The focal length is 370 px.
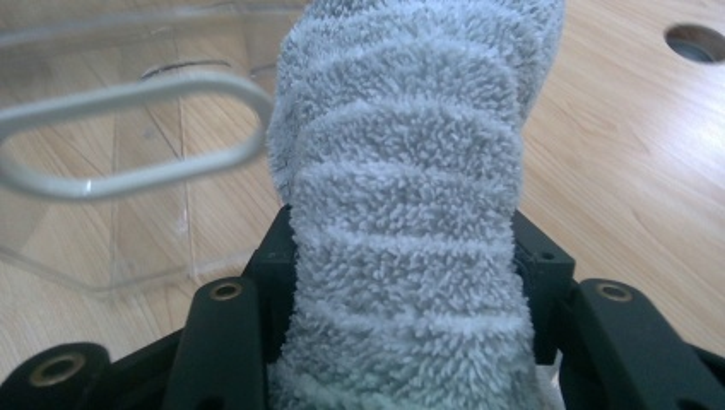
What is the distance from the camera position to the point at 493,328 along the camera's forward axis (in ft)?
0.22

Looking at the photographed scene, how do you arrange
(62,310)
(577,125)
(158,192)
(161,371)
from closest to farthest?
(161,371)
(62,310)
(158,192)
(577,125)

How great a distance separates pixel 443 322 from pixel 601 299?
29 millimetres

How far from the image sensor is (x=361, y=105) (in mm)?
75

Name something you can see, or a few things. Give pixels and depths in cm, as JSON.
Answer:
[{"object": "fluffy grey cloth", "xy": [406, 195], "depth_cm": 7.0}]

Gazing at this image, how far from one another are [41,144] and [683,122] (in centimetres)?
45.0

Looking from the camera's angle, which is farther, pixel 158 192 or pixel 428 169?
pixel 158 192

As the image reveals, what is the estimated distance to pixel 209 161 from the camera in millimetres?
248

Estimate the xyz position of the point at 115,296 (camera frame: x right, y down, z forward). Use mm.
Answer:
(-137, 51, 204)

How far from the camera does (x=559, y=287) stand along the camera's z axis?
7.4 cm

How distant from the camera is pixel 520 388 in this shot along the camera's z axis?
67mm

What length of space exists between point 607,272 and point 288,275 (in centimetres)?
20.3

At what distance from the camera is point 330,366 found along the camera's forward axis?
68 millimetres

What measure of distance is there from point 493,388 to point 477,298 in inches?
0.61

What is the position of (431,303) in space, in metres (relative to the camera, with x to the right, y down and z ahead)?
(0.012, 0.018, 0.066)

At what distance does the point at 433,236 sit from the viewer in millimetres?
69

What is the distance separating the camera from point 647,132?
0.838ft

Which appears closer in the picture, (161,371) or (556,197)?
(161,371)
